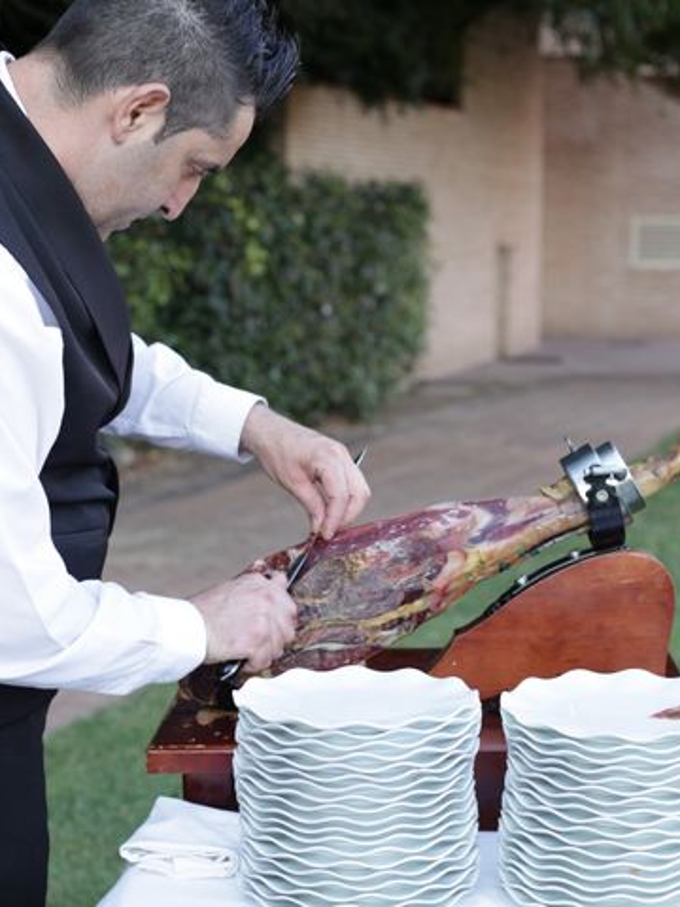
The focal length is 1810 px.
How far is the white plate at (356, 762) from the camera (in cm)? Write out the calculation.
Edge pixels: (233, 756), (476, 759)
Physical size ≈ 29.0 cm
Size in pixels = √((476 - 233)² + (759 - 756)²) = 243 px
Distance from the camera = focal length × physical size / size in pixels = 1810 × 29.0 / 243 = 216.0 cm
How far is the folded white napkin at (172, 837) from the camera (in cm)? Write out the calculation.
Edge pixels: (121, 845), (236, 872)
Physical size ≈ 15.5 cm
Size in pixels = √((236 - 121)² + (872 - 845)²) = 118 px
Distance from the camera = focal length × physical size / size in pixels = 1810 × 15.5 / 118 = 237.8 cm
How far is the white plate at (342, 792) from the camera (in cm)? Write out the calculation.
Edge pixels: (233, 784), (479, 784)
Physical size ≈ 29.7 cm
Size in pixels = 479 - 233 = 246 px
Distance from the camera = focal length × physical size / size in pixels = 1810 × 29.7 / 246 = 218.5 cm
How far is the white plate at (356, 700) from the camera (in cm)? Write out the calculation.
Edge pixels: (233, 697), (479, 697)
Physical size ≈ 32.4 cm
Size in pixels = 479 - 233 = 246 px
Distance from the camera = focal length × physical size / size in pixels = 1810 × 32.4 / 246 = 238.4 cm
